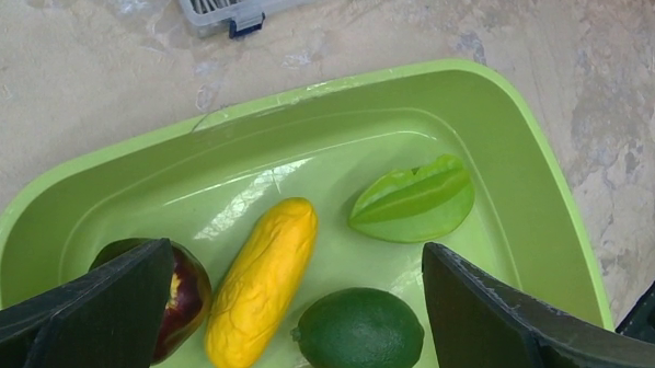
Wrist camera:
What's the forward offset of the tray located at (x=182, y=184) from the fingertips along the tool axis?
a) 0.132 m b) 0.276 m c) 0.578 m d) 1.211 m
a
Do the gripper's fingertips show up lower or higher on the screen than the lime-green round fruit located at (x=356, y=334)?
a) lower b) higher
b
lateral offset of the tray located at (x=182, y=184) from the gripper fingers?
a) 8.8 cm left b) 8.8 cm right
a
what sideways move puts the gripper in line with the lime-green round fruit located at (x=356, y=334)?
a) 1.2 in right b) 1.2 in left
a
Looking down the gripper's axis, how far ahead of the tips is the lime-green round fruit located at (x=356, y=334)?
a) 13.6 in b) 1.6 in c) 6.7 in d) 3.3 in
b
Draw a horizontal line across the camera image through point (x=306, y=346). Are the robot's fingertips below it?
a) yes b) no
b
